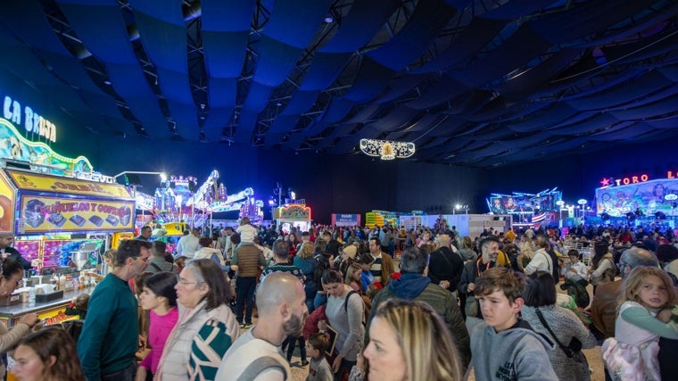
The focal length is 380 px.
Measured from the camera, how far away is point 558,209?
2691 centimetres

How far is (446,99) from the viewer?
14.8 m

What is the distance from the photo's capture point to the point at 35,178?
450 centimetres

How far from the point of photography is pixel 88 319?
2.14m

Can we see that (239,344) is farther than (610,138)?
No

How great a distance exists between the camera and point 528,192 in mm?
30500

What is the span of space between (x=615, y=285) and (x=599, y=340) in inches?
31.5

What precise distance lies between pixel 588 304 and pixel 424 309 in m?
4.36

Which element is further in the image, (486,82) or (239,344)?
(486,82)

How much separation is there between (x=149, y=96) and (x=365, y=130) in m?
11.2

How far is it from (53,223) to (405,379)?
510cm

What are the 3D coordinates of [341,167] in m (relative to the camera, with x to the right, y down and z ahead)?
(0.16, -1.64, 26.70)

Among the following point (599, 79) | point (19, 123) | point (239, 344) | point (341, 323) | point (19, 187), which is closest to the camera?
point (239, 344)

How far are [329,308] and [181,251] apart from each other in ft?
15.7

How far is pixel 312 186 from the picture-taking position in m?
25.5

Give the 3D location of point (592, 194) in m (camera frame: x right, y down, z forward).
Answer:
(17.36, 0.31, 25.81)

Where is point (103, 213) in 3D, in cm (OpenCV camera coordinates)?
(-343, 34, 552)

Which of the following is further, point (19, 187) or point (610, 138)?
point (610, 138)

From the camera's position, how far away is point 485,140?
934 inches

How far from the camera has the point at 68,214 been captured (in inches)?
190

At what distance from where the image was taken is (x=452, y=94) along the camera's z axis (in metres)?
14.5

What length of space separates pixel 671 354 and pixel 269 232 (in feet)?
34.4

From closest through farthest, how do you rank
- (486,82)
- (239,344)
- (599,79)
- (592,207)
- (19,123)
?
(239,344)
(19,123)
(486,82)
(599,79)
(592,207)
